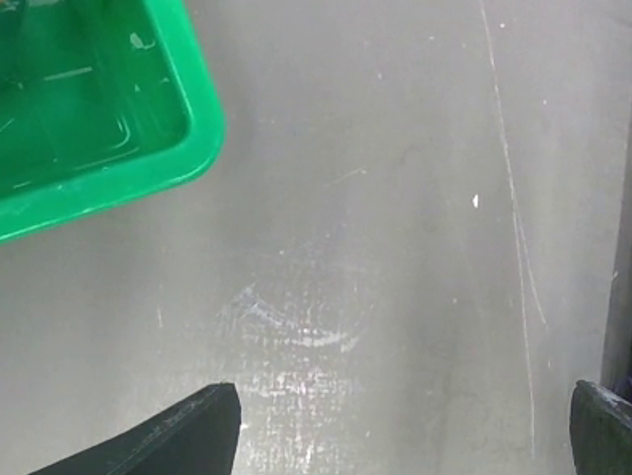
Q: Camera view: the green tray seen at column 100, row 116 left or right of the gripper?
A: left
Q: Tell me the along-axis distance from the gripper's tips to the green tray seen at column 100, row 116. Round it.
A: approximately 12 cm
